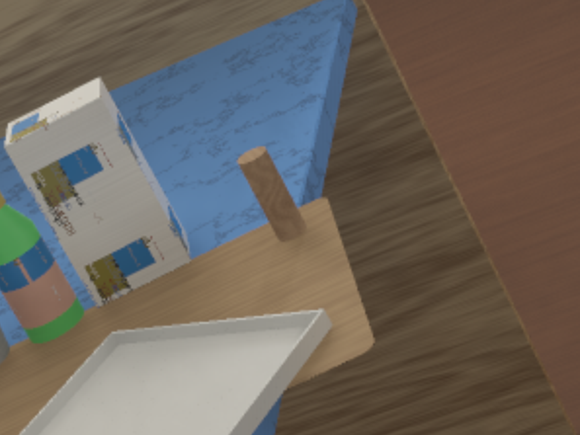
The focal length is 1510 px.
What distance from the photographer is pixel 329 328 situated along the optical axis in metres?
1.027

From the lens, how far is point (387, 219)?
6.118 ft

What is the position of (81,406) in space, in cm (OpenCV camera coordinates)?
(-15.0, 13.6, 108.9)

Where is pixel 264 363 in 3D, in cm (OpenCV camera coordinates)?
(-1.7, 9.7, 102.0)

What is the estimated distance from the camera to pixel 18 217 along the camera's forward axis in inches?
47.57

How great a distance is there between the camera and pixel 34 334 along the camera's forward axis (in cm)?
123.1

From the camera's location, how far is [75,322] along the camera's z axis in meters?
1.233

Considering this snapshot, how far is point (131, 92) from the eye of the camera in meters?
1.775

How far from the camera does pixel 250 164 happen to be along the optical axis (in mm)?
1160

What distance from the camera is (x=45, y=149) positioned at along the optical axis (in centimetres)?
118.9

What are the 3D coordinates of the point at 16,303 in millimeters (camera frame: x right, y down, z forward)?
(-221, 70, 1218)

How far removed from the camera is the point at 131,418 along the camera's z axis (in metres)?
1.037
